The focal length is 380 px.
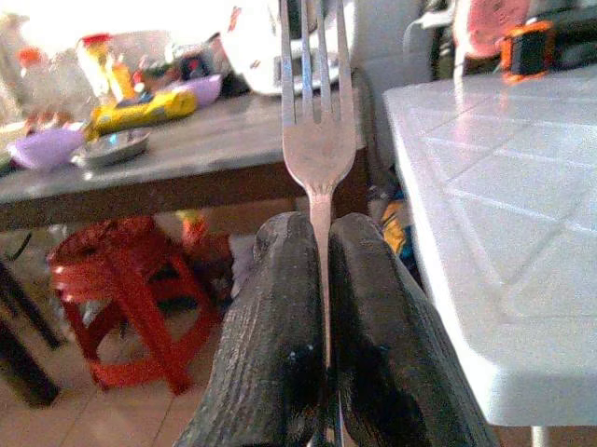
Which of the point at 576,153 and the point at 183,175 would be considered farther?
the point at 183,175

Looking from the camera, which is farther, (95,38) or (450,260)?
(95,38)

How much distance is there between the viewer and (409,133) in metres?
0.51

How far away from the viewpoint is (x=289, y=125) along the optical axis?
12.8 centimetres

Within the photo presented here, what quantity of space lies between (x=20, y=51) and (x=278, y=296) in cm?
150.5

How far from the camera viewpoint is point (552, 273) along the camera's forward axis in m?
0.22

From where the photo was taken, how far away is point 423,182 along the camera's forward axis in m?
0.37

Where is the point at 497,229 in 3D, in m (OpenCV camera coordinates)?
(0.144, 0.008, 0.272)

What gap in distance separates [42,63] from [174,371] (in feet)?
3.33

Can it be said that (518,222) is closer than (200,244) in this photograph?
Yes

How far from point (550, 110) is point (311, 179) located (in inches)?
19.69

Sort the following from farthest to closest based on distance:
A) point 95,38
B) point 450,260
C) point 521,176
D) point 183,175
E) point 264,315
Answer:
point 95,38, point 183,175, point 521,176, point 450,260, point 264,315

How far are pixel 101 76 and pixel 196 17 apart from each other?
33.7 cm

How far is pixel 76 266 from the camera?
2.963 feet

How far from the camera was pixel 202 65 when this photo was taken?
110.7 centimetres

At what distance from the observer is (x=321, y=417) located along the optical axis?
6.5cm

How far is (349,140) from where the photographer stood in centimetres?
12.0

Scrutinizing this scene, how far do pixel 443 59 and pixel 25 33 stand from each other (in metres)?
1.24

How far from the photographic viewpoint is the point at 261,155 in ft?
1.85

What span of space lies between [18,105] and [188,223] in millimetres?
689

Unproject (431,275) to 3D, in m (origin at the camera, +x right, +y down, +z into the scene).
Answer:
(0.092, 0.039, 0.260)

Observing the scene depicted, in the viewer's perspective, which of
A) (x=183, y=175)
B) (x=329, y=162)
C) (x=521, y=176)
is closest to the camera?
(x=329, y=162)

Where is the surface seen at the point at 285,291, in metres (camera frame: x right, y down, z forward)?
(-0.002, 0.012, 0.064)
